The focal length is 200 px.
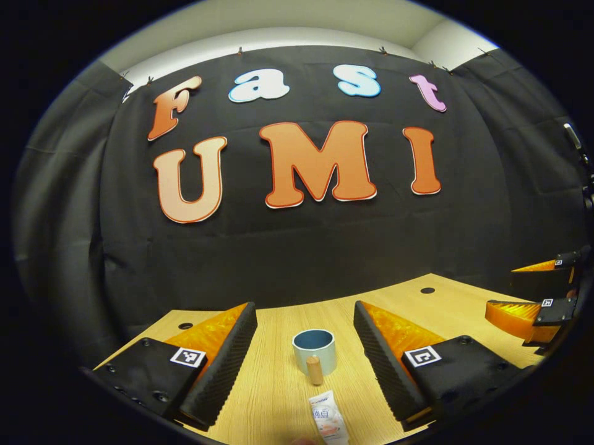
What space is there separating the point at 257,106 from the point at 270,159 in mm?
282

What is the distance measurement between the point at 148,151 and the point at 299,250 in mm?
817

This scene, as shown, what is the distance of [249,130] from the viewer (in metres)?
0.633

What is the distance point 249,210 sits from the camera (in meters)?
0.634

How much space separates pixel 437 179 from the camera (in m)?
0.643

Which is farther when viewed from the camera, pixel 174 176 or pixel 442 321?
pixel 174 176

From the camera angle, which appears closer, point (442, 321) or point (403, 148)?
point (442, 321)

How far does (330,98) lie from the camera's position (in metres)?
0.640

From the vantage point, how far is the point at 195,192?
63.0 centimetres

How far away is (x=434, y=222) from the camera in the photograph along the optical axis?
0.641 meters

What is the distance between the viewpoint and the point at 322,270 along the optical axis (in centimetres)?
63.9

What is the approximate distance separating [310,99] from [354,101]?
18.4 cm

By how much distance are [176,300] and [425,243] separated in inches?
40.56

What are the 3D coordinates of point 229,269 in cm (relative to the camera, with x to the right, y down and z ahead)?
(-23.6, 18.5, 63.4)

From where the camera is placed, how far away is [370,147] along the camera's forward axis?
638 mm

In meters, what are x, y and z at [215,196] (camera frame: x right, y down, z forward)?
(-0.283, -0.101, 0.630)

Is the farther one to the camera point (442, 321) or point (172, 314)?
point (172, 314)
